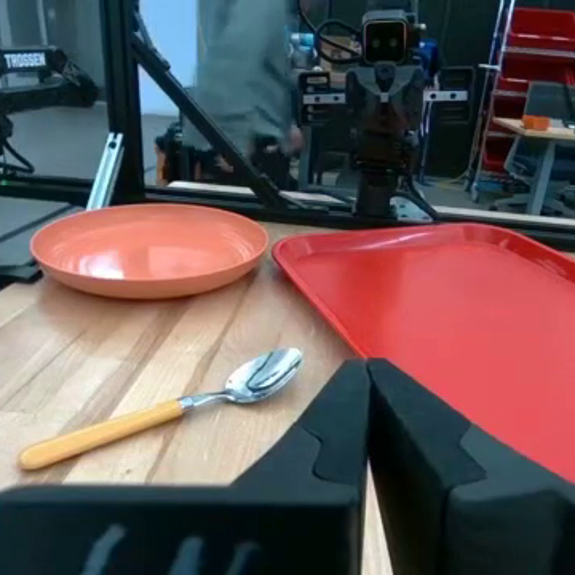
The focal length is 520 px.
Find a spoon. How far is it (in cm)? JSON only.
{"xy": [265, 372], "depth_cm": 36.8}
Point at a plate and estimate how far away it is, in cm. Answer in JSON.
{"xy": [166, 249], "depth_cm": 60.0}
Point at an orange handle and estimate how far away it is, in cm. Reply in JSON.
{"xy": [48, 452], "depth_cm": 29.2}
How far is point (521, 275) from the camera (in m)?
0.606
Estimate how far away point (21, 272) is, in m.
0.505
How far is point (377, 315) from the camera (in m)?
0.489
